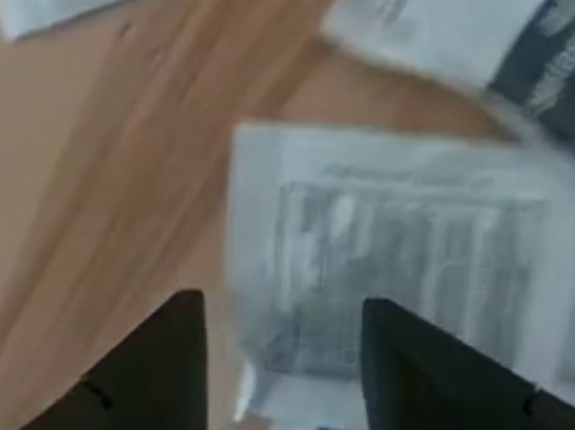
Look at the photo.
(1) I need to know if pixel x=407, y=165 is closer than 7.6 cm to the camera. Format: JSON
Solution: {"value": false}
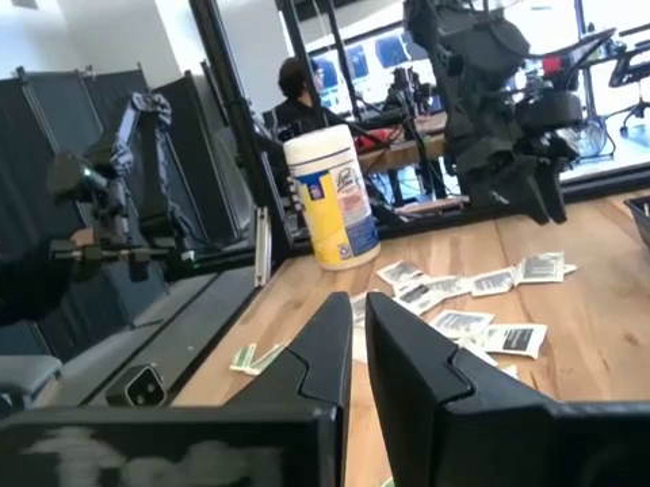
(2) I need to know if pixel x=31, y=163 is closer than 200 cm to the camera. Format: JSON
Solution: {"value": false}
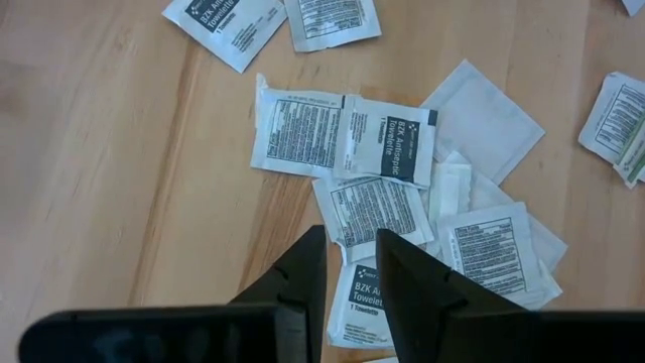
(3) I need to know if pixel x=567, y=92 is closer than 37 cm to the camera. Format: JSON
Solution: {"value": true}
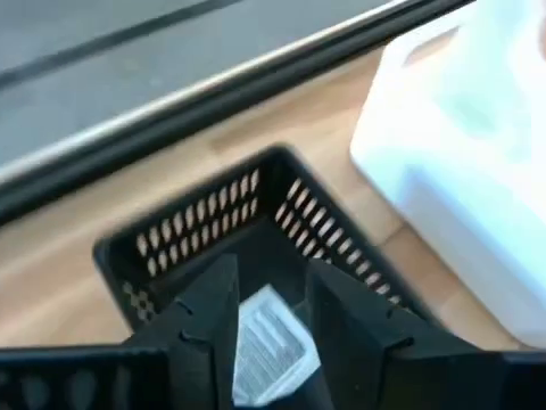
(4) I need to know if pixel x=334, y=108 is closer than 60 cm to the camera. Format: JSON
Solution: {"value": true}
